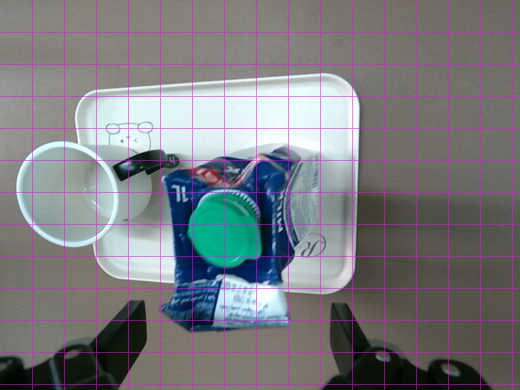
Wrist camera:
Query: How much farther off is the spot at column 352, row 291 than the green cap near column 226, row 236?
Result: Depth difference is 19.8 cm.
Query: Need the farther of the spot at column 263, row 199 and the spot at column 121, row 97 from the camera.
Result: The spot at column 121, row 97 is the more distant one.
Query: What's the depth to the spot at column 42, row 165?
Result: 28.5 cm.
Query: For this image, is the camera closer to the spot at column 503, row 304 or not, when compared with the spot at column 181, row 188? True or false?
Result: False
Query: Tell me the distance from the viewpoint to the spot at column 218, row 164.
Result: I'd estimate 18.9 cm.
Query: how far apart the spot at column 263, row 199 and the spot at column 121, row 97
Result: I get 28.0 cm.
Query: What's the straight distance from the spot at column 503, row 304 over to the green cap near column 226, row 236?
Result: Best guess: 31.4 cm.
